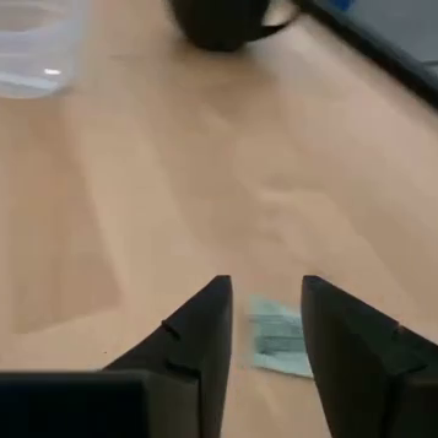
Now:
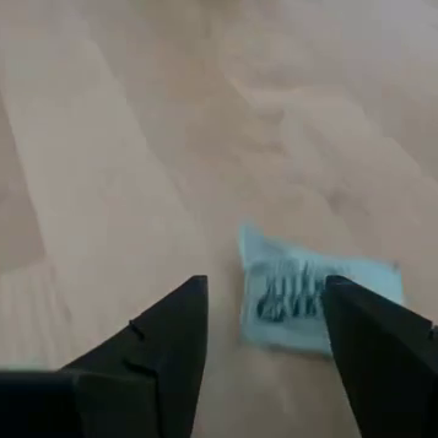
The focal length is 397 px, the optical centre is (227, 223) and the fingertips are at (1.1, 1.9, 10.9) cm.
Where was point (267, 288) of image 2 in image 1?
[268, 333]
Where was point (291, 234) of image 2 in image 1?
[284, 298]
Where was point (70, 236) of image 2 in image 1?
[137, 288]
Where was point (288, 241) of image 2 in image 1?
[282, 303]
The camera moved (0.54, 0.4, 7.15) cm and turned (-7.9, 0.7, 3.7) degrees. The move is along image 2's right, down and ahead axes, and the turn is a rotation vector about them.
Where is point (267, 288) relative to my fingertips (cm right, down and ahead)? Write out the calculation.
In image 1: (268, 333)
Lens distortion: small, but the shift is too small to rely on once the turn is undone
Estimated depth ≈ 12.1 cm
Right of the camera = (x - centre x) · depth / focal length = (267 - 227) · 12.1 / 397 = 1.2 cm
Down from the camera = (y - centre y) · depth / focal length = (288 - 223) · 12.1 / 397 = 2.0 cm
Offset = (right, down, depth) - fingertips = (1.2, 2.0, 12.1) - (1.1, 1.9, 10.9) = (0.1, 0.1, 1.2) cm
Between the fingers? maybe
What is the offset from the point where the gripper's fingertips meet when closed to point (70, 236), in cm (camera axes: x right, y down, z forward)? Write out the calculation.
In image 1: (137, 288)
Lens distortion: small
With the camera's turn undone = (137, 288) rotated by (7.9, -0.7, -3.7) degrees = (136, 239)
Disparity in x = 136 - 70 = 66 px
Pixels from centre = 136 - 227 = -91 px
Depth = (focal length · move right - pixels from centre · move ahead) / disparity = (397 · 0.54 - (-91) · 7.15) / 66 = (214.38 - (-650.65)) / 66 = 865.03 / 66 = 13.1 cm
Right of the camera = (x - centre x) · depth / focal length = (70 - 227) · 13.1 / 397 = -5.2 cm
Down from the camera = (y - centre y) · depth / focal length = (236 - 223) · 13.1 / 397 = 0.4 cm
Offset = (right, down, depth) - fingertips = (-5.2, 0.4, 13.1) - (1.1, 1.9, 10.9) = (-6.3, -1.5, 2.2) cm
Between the fingers? no
